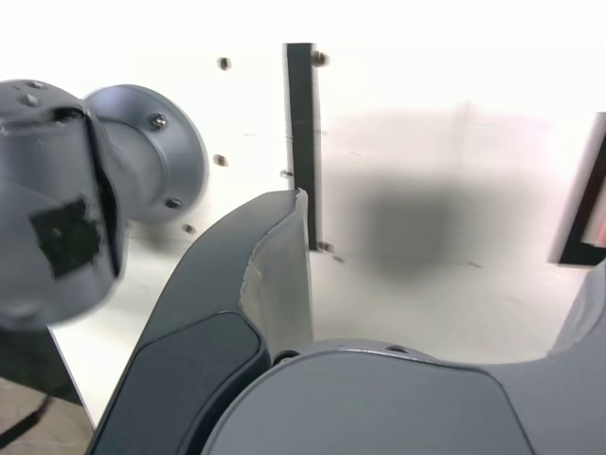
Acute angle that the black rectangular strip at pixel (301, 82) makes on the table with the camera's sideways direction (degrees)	87
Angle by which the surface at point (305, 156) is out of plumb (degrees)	89
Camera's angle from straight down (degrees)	30
